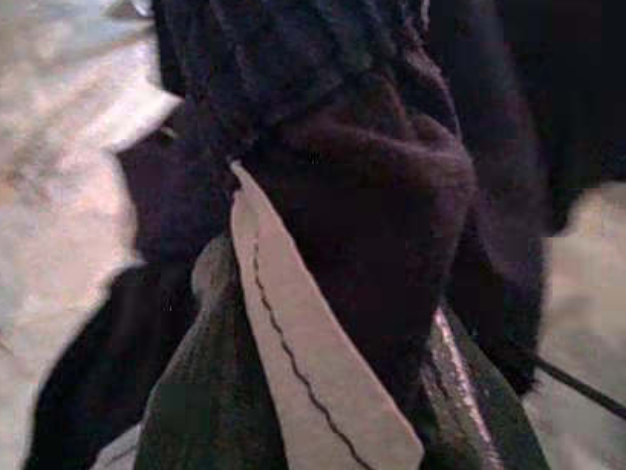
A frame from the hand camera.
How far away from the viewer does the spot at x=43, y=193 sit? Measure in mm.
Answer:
1056 mm.
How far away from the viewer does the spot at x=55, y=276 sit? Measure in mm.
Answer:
946 mm.
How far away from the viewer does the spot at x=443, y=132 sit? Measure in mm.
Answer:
80 mm.
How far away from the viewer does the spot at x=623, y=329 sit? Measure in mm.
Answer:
1131 mm.
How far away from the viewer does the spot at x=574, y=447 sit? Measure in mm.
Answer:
937 mm.
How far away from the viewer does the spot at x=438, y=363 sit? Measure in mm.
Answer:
65 mm.
